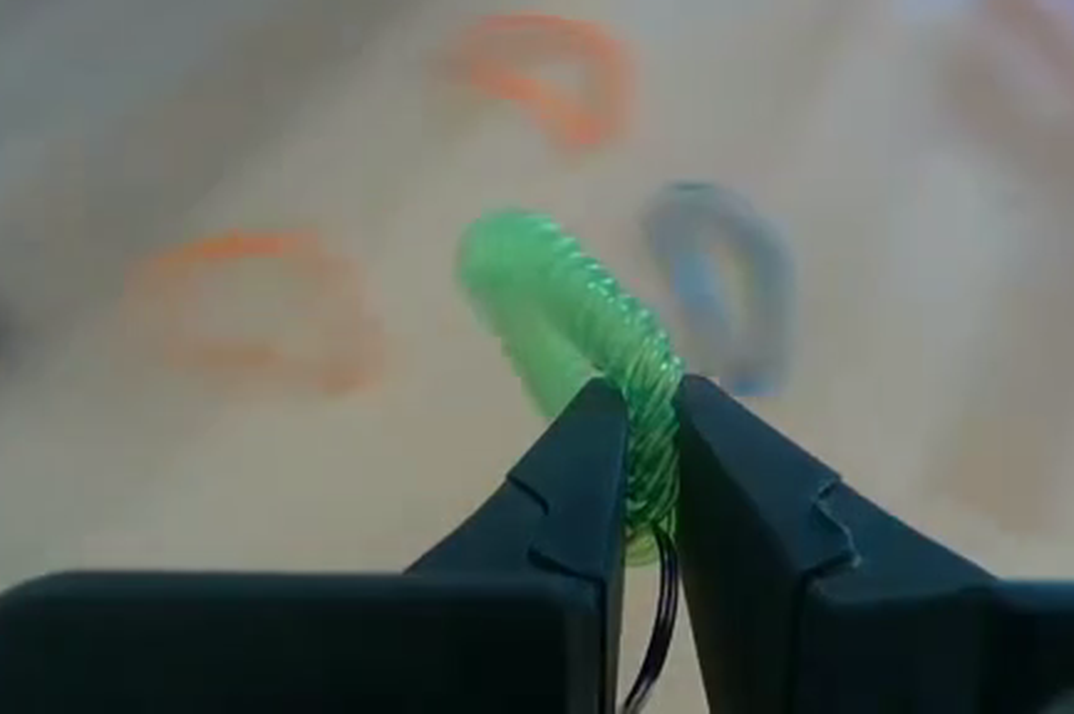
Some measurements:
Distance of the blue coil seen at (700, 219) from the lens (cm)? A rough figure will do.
Maybe 29 cm.
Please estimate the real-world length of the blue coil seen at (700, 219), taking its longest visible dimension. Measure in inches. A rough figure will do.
3 in end to end.
